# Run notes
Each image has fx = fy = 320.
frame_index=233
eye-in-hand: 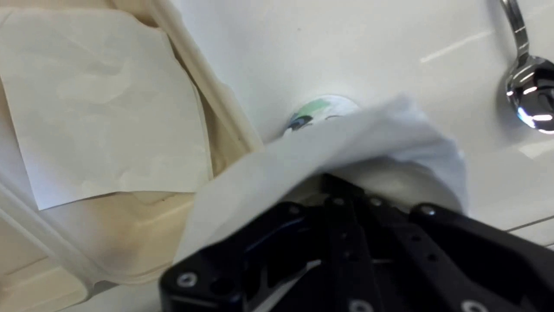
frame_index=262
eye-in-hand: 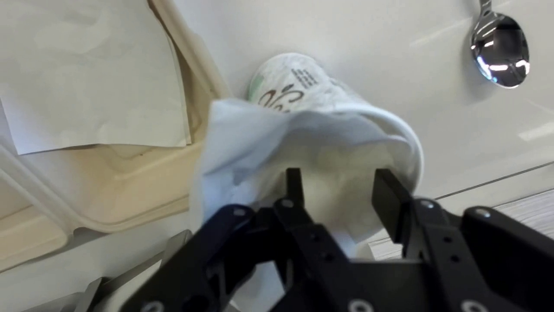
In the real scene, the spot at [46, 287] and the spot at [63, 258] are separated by 2.2in, point to point.
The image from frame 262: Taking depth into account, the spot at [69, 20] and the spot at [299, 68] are 5.9in apart.
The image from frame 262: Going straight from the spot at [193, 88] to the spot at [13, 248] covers 8.2in.
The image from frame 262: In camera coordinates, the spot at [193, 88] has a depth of 9.2in.
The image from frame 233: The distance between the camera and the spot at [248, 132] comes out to 7.0in.
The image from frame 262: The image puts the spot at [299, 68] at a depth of 7.5in.
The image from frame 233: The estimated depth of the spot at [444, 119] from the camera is 9.0in.
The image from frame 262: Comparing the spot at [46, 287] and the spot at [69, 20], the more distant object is the spot at [46, 287].
